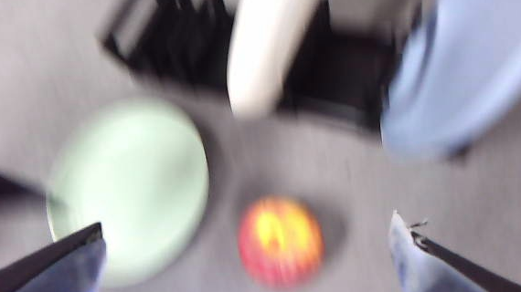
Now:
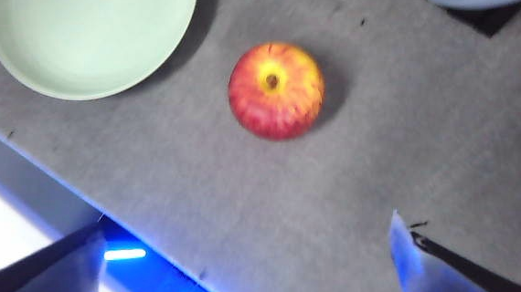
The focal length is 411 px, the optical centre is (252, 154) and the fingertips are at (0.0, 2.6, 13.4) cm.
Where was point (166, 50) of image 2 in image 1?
[192, 225]
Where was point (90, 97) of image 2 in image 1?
[138, 279]
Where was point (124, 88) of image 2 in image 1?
[162, 266]
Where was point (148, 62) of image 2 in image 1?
[178, 238]
